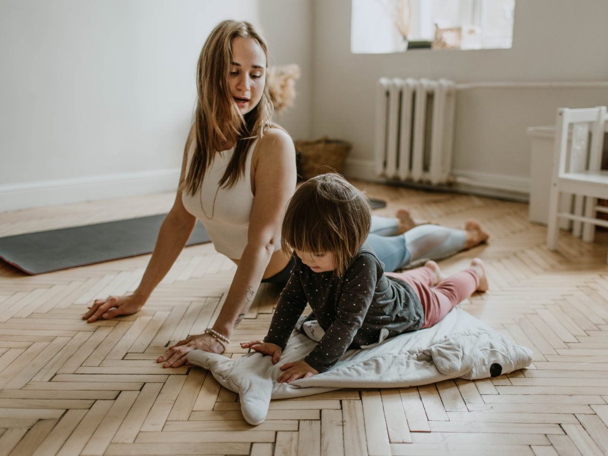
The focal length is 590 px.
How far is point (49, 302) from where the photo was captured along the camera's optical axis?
2025 millimetres

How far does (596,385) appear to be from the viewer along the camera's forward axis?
145cm

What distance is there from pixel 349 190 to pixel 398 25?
3.31 meters

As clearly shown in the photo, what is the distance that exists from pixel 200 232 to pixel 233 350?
1.39 meters

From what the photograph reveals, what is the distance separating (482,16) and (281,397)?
337 cm

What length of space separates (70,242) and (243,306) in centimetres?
149

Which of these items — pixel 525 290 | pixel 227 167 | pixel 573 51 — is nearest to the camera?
pixel 227 167

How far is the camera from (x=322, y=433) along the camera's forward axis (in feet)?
4.11

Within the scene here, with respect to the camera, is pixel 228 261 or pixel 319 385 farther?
pixel 228 261

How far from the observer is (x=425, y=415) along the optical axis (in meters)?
1.32

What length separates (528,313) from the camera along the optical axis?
1.92 metres

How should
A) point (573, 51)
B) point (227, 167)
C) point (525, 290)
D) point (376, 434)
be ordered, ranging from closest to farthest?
point (376, 434)
point (227, 167)
point (525, 290)
point (573, 51)

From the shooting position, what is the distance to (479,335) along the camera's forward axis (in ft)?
5.21

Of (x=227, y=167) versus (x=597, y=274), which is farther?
(x=597, y=274)

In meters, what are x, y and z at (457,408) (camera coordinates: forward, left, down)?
(1.35, -0.35, 0.42)

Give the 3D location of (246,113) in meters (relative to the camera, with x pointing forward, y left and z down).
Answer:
(1.70, 0.17, -0.33)

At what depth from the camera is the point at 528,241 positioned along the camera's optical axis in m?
2.80

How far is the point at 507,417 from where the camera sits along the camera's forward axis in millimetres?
1312

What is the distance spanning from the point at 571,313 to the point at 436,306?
519 millimetres

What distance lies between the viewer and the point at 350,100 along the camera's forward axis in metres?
4.50

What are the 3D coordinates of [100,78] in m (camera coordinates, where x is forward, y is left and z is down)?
(3.65, 1.27, -0.93)

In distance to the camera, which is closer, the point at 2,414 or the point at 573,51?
the point at 2,414

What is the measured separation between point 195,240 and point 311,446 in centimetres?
171
